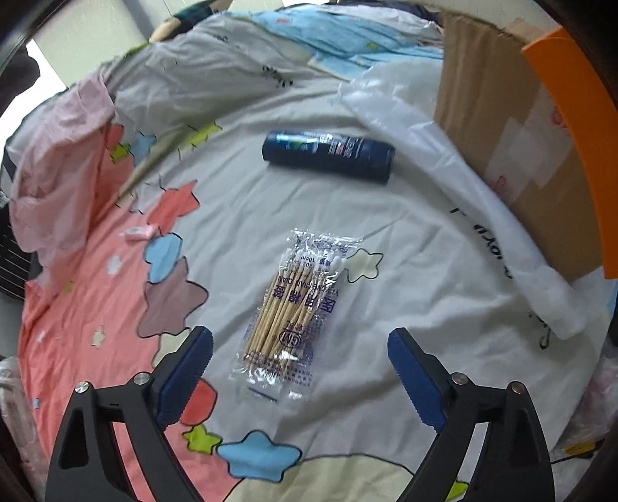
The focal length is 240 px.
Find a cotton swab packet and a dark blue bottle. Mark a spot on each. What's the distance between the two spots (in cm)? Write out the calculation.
Cotton swab packet: pixel (275, 354), depth ≈ 16.2 cm
Dark blue bottle: pixel (357, 157), depth ≈ 19.3 cm
Gap across the image ≈ 17.4 cm
Depth gap = 19.3 - 16.2 = 3.1 cm
Distance = sqrt(gap across the image^2 + depth gap^2) = sqrt(17.4^2 + 3.1^2) = 17.7 cm
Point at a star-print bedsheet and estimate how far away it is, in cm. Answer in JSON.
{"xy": [423, 270], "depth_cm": 16.4}
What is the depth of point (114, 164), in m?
0.285
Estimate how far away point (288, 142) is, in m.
0.217
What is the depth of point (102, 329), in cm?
21.0
